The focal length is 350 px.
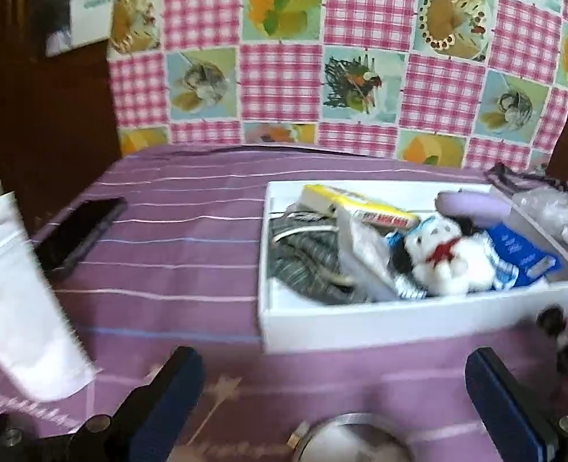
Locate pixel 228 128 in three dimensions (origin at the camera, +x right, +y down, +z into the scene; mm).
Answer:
(-92, -164, 547)

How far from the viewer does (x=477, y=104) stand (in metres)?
0.461

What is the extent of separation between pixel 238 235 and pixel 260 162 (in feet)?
0.637

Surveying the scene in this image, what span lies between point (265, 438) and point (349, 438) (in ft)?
0.161

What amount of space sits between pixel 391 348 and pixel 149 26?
0.553m

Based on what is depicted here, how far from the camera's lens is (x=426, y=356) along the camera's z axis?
0.210 metres

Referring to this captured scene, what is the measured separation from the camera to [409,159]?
21.05 inches

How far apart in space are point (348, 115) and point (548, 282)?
0.374 m

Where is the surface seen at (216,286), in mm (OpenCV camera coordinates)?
(-56, 45, 285)

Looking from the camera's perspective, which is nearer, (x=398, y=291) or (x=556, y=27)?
(x=398, y=291)

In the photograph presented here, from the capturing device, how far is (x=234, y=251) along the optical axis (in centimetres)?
32.7

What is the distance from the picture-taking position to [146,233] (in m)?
0.364

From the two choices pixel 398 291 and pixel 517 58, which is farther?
pixel 517 58

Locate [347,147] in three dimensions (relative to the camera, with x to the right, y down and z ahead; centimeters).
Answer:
(9.9, -13.4, 54.1)

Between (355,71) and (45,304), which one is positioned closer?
(45,304)

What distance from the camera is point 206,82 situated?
1.658ft

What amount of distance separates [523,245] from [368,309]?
17.7 centimetres

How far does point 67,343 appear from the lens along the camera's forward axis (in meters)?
0.181

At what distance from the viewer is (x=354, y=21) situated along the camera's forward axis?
1.387 ft

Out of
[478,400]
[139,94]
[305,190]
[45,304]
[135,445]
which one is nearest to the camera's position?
[135,445]

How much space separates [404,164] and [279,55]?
0.253 m

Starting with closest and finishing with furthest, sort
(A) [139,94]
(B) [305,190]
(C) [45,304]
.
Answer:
(C) [45,304] → (B) [305,190] → (A) [139,94]

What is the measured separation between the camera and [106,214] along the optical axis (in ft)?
1.252
